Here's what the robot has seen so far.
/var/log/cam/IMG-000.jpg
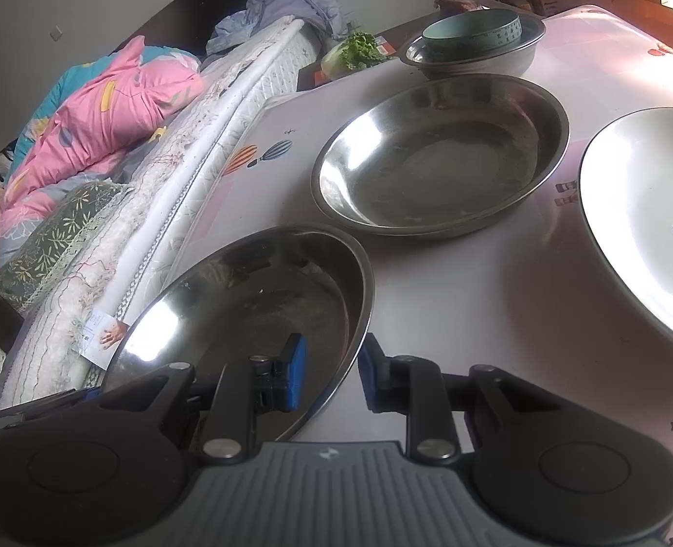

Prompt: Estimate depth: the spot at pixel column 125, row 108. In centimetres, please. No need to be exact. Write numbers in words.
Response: sixty-six centimetres

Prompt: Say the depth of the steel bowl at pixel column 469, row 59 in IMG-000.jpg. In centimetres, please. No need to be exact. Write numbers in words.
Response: twenty-six centimetres

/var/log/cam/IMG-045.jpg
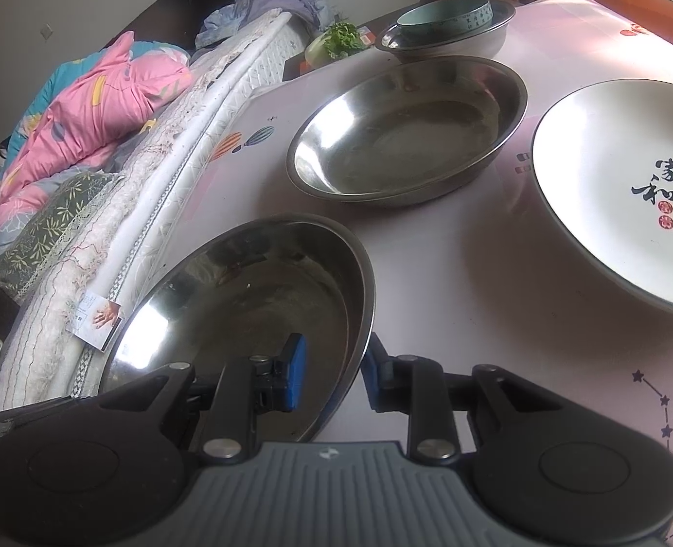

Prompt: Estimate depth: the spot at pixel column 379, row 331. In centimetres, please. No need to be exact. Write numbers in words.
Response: nineteen centimetres

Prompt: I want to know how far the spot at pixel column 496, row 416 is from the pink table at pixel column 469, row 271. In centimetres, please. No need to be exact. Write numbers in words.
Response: thirteen centimetres

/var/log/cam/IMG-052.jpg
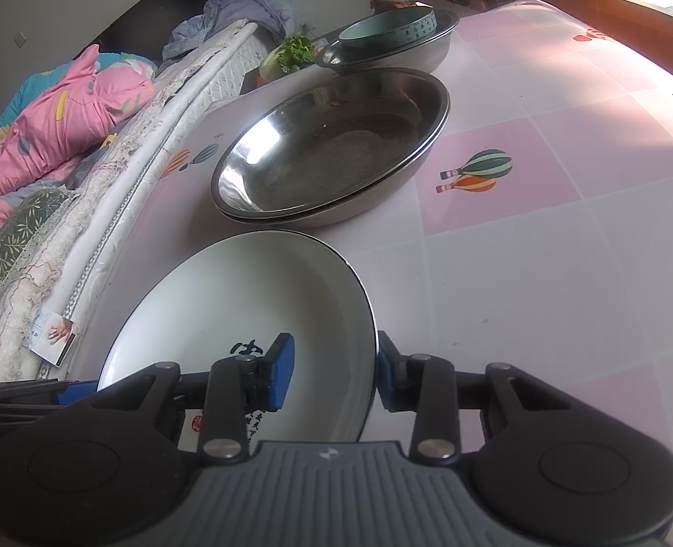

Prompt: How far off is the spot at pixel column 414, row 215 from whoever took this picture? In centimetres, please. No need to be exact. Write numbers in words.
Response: twenty-two centimetres

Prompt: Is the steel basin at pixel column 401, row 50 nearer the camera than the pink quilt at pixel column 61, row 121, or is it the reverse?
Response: the steel basin

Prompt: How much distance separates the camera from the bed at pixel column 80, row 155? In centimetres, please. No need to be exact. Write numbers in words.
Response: seventy-two centimetres

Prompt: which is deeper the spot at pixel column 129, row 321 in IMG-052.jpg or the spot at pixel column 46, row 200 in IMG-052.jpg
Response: the spot at pixel column 46, row 200 in IMG-052.jpg

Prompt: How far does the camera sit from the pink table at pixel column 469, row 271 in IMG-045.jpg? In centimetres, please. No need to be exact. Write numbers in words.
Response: nineteen centimetres

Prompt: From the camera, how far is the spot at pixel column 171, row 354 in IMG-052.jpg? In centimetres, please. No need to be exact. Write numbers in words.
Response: nineteen centimetres

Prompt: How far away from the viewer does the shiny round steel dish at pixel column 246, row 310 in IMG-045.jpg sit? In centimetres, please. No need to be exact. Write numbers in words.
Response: twenty-one centimetres

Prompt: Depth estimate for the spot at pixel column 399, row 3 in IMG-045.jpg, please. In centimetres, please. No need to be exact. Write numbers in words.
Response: one hundred forty-three centimetres

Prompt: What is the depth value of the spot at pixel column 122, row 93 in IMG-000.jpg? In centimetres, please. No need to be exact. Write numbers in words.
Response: sixty-five centimetres

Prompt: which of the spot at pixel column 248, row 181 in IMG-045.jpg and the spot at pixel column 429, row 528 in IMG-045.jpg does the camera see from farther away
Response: the spot at pixel column 248, row 181 in IMG-045.jpg

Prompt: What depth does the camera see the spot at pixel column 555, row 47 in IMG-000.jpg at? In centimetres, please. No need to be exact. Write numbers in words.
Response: thirty-one centimetres

